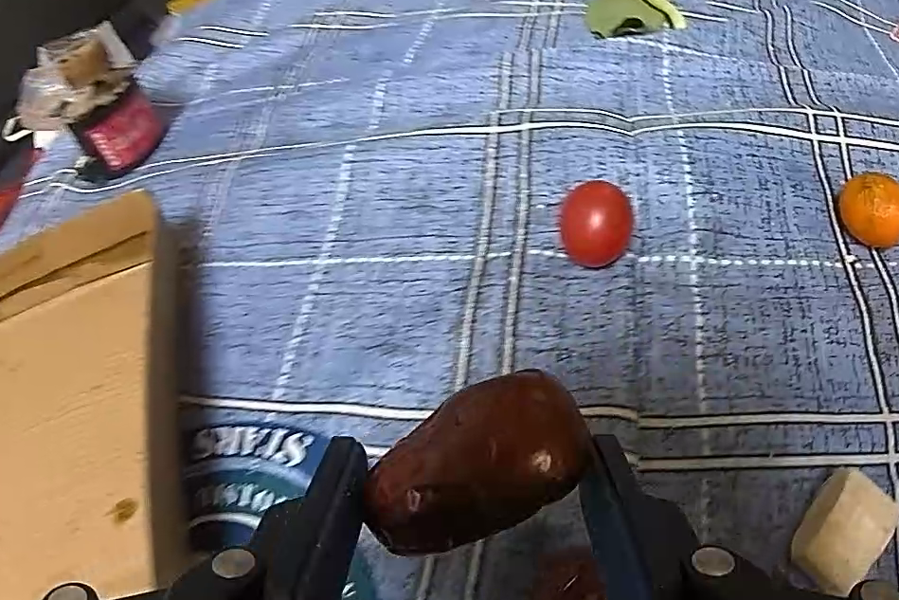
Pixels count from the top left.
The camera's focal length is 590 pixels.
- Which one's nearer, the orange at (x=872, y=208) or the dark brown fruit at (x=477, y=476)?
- The dark brown fruit.
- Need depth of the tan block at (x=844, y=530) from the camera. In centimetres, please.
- 12.3 cm.
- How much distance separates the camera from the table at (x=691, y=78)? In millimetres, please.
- 285 mm.
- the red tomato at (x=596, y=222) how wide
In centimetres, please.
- 2.9 cm.
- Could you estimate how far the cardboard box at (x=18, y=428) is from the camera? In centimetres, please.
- 20.7 cm.
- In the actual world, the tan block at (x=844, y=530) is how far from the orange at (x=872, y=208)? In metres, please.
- 0.134 m.
